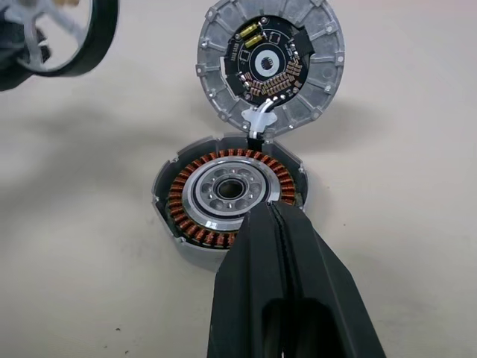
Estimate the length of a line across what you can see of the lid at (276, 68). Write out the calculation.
Real size ≈ 9.2 cm
Edge pixels: (196, 68), (343, 68)
Apparent size = 343 − 196 = 147 px
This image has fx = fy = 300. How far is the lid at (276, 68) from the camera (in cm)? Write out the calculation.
Distance from the camera = focal length × real size ÷ apparent size = 300 × 9.2 ÷ 147 = 18.8 cm
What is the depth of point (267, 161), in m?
0.20
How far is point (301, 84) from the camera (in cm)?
18.5
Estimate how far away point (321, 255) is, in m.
0.07
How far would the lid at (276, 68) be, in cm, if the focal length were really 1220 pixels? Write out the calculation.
Distance from the camera = focal length × real size ÷ apparent size = 1220 × 9.2 ÷ 147 = 76.4 cm
